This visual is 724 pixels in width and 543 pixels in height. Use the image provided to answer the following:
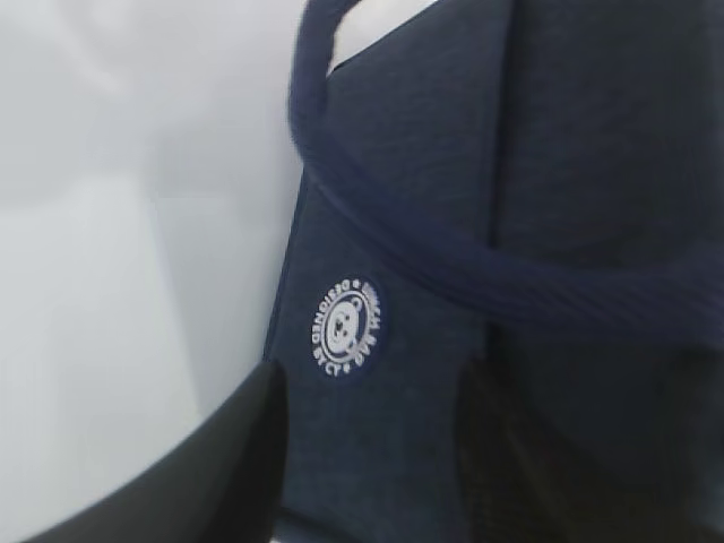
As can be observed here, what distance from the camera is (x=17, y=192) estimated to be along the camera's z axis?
0.205m

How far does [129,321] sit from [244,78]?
128 millimetres

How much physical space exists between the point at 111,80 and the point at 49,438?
142mm

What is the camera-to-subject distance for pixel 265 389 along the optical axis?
10.2 centimetres

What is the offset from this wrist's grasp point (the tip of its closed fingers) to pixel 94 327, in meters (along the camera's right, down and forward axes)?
(-0.102, -0.008, 0.088)

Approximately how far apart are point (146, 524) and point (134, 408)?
0.520 feet

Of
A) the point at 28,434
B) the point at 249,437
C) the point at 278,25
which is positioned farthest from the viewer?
the point at 278,25

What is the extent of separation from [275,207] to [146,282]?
0.068m

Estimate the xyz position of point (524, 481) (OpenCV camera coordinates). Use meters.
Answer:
(0.022, 0.031, 0.077)

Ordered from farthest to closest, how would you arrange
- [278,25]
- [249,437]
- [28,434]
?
1. [278,25]
2. [28,434]
3. [249,437]

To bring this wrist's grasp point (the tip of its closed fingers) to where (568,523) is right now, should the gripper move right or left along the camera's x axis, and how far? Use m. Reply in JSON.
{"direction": "right", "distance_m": 0.021}

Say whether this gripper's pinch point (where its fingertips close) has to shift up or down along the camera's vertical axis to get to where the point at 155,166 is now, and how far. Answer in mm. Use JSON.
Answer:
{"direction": "up", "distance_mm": 72}

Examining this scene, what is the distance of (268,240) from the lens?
0.837 feet

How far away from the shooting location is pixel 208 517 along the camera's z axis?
0.217ft

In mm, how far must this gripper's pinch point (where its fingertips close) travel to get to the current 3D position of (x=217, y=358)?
126

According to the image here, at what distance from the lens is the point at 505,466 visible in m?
0.087

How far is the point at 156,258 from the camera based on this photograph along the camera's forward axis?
0.226m

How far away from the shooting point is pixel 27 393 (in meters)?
0.191

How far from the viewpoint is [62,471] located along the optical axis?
0.191m

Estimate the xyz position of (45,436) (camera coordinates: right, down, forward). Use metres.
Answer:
(-0.108, 0.062, 0.191)

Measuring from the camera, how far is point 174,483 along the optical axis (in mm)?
74

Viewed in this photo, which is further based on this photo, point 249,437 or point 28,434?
point 28,434

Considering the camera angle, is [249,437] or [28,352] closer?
[249,437]

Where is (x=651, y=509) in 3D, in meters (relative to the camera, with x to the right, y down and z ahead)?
(0.035, 0.031, 0.068)

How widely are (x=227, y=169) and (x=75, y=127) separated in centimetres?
6.2

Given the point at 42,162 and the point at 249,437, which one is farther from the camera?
the point at 42,162
